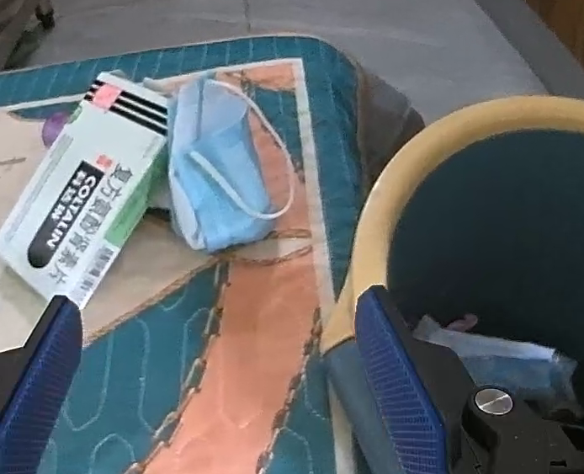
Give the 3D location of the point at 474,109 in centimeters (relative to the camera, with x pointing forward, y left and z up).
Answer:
(28.2, -10.8, 7.1)

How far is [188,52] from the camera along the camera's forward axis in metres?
0.385

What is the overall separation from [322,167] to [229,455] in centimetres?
17.0

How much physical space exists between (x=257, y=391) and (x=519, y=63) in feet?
2.398

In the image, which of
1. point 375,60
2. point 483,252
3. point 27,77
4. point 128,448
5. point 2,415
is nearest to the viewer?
point 2,415

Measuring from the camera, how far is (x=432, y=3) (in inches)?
34.06

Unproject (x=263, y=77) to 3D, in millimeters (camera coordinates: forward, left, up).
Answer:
(352, 19, 112)

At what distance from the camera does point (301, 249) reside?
0.264 metres

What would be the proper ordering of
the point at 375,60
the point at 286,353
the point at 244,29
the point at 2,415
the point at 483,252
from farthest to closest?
the point at 244,29
the point at 375,60
the point at 483,252
the point at 286,353
the point at 2,415

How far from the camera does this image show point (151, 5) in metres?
0.932

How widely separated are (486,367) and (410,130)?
24.4 centimetres

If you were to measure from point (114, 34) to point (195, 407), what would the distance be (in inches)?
33.23

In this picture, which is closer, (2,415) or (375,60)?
(2,415)

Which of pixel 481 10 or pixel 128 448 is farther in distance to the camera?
pixel 481 10

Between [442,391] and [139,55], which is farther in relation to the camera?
[139,55]

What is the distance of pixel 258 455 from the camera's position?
0.201 meters

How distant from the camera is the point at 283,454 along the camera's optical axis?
20.0cm

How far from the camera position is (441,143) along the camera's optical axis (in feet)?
0.885

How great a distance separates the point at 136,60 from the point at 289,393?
0.297 meters

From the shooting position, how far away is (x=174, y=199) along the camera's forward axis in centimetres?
24.6

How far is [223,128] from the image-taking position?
238 mm

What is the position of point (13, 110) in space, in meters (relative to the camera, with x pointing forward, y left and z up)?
(0.361, 0.222, 0.098)

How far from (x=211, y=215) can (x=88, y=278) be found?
0.232 ft
